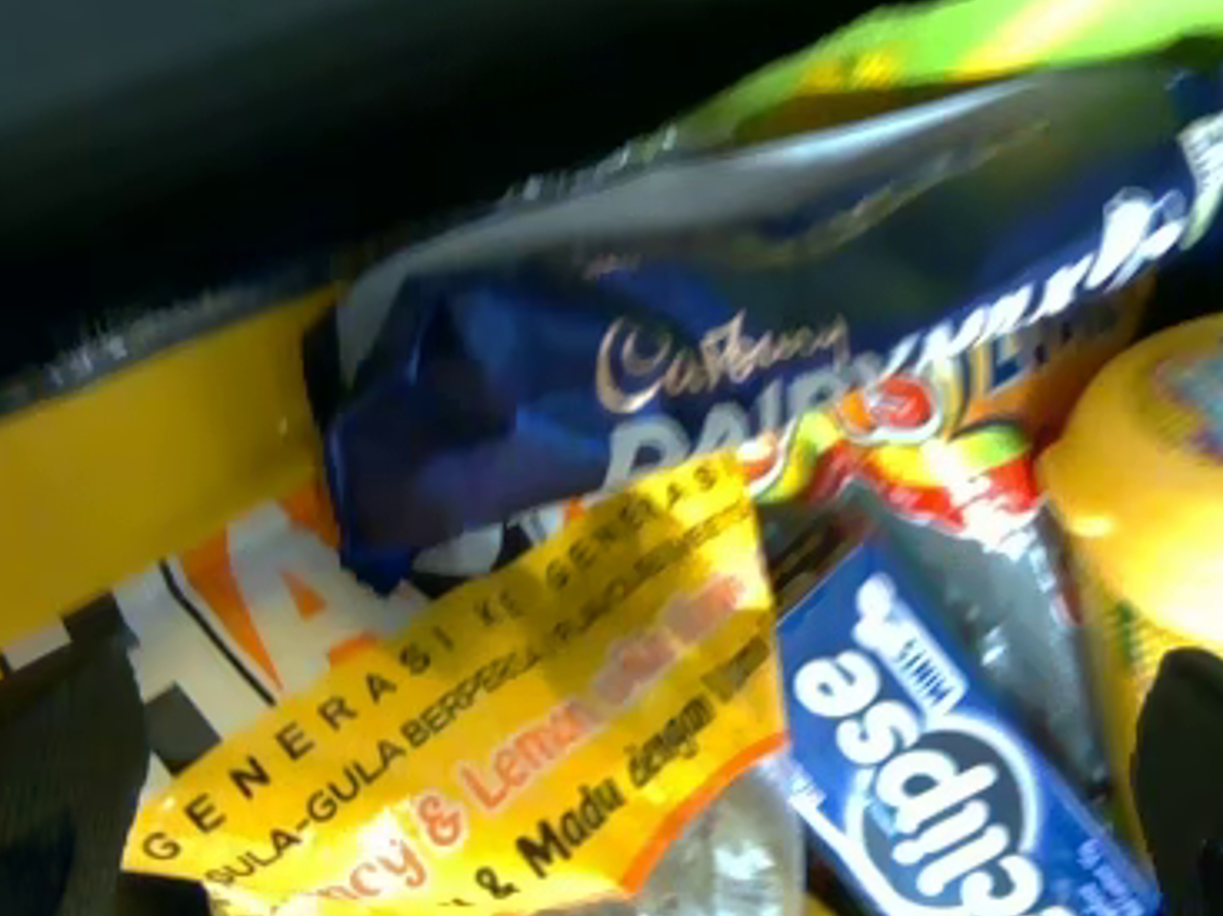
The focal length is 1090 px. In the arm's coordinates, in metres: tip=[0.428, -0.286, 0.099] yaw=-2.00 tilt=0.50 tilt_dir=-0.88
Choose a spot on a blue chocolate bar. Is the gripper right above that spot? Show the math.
Blue chocolate bar: at (951, 831)
Spot straight below the gripper: (553, 602)
Gap right in the image ~ 0.063 m
Gap up in the image ~ -0.042 m
Image right, in the arm's axes = (cos(yaw), sin(yaw)) = (cos(-2.00), sin(-2.00)) = (-0.416, -0.909)
Image up, in the arm's axes = (-sin(yaw), cos(yaw)) = (0.909, -0.416)
Move = gap right * image right + gap up * image up = 0.063 * (-0.416, -0.909) + (-0.042) * (0.909, -0.416) = (-0.064, -0.040) m
New position = tip + move = (0.428, -0.286) + (-0.064, -0.040) = (0.364, -0.326) m
Distance to move = sqrt((-0.064)**2 + (-0.040)**2) = 0.075 m
Lined up (within 0.02 m)? 0.075 >= 0.02, so no
